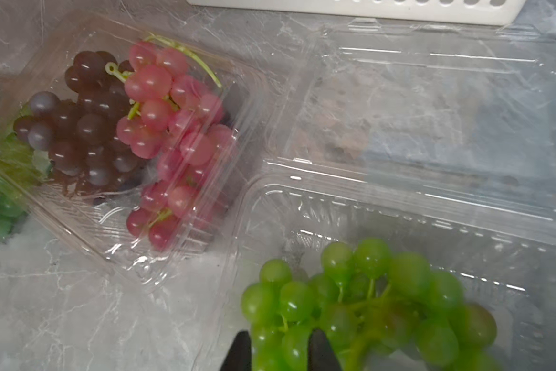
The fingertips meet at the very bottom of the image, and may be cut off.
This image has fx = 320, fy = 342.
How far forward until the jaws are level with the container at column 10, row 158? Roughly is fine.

132 millimetres

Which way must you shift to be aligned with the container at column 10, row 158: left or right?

Left

